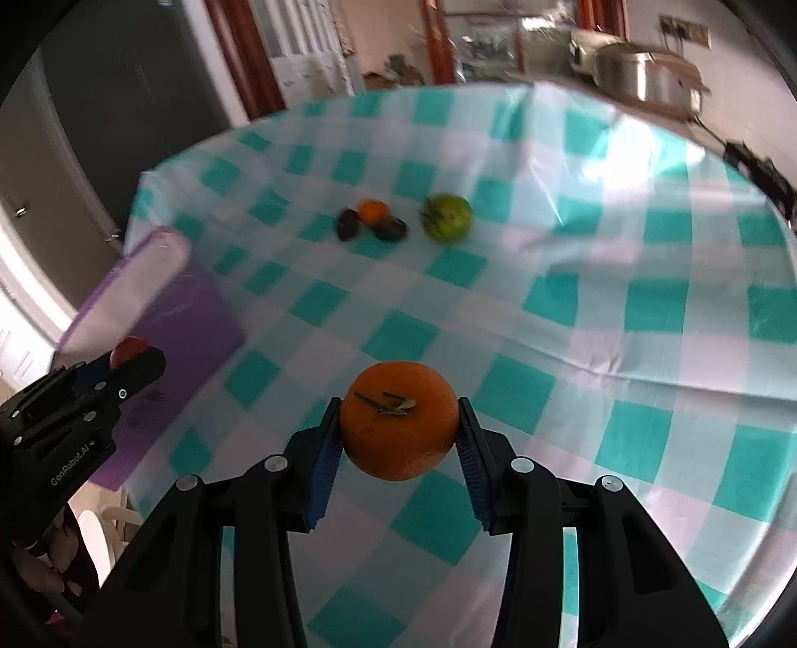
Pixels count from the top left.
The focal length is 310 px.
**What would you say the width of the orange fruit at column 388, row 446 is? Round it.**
4 cm

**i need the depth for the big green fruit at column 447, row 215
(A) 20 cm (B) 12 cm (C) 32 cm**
C

